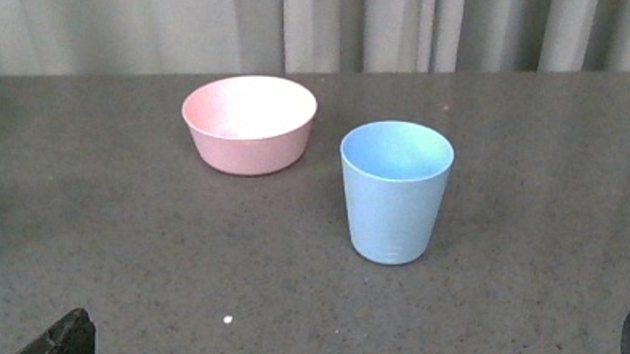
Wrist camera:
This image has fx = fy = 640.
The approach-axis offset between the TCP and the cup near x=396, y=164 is 34.3 centimeters.
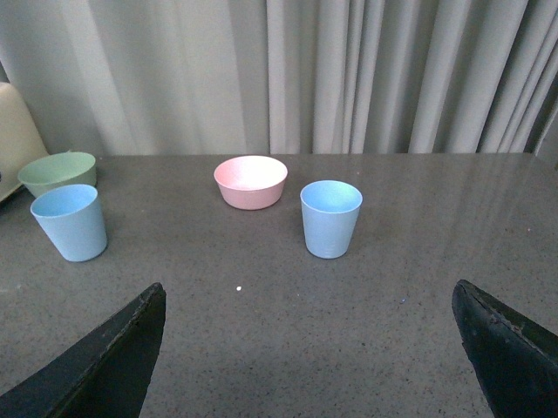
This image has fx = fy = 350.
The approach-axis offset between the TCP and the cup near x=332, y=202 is 34.3 centimeters.
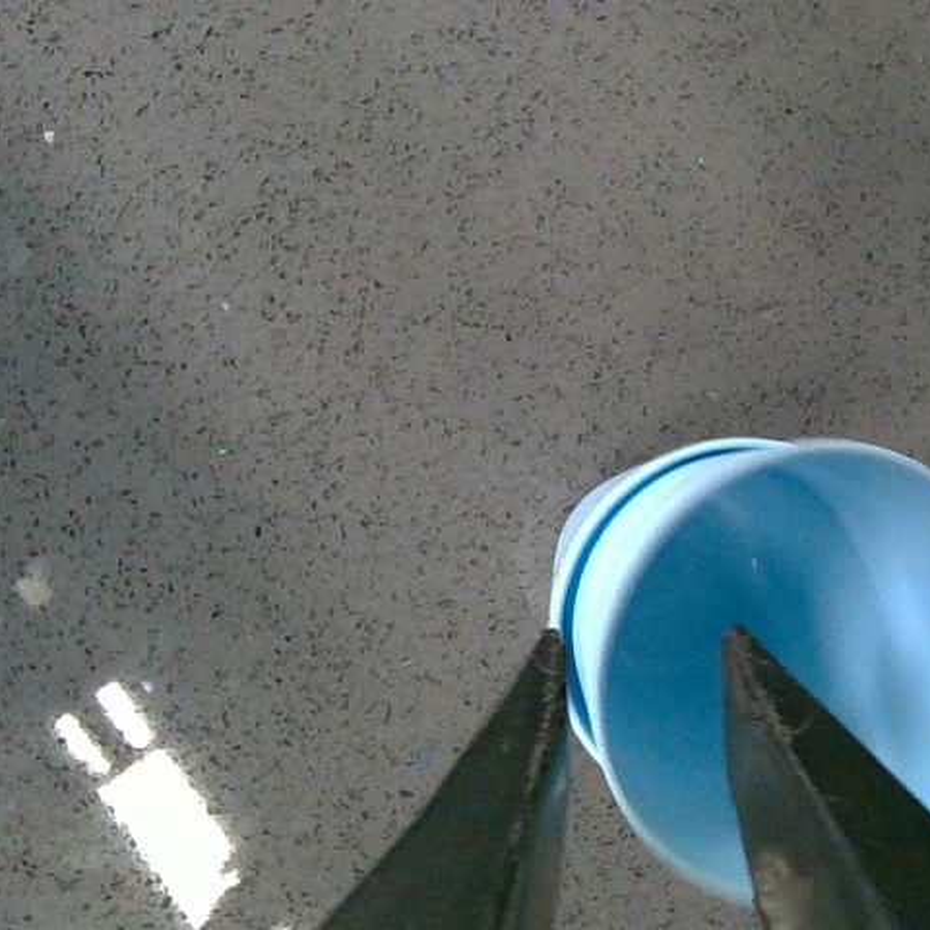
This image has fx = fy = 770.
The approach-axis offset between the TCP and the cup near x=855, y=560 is 4.6 centimeters.
